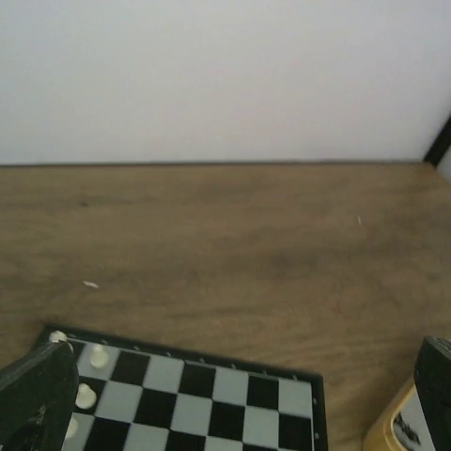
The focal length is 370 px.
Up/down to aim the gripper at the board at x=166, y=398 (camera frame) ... down
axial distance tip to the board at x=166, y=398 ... 0.16 metres
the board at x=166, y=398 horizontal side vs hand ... left
